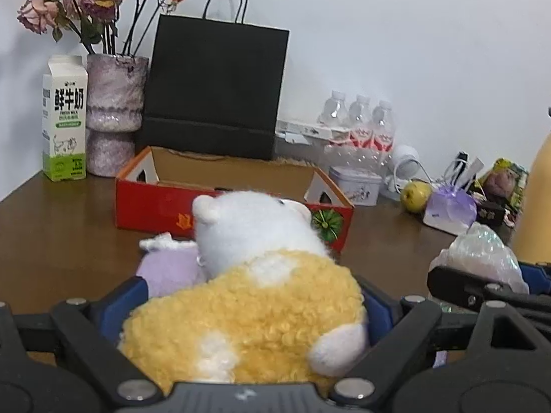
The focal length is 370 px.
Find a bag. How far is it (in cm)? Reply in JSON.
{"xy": [214, 81], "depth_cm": 67.4}
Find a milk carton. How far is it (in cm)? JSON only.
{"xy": [65, 81], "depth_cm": 59.0}
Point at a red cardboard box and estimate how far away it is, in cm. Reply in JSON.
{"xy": [162, 207], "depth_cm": 48.3}
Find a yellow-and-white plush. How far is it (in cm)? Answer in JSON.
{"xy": [280, 313], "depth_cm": 10.4}
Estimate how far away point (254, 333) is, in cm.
10.0
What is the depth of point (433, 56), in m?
0.819
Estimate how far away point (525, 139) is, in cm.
92.5
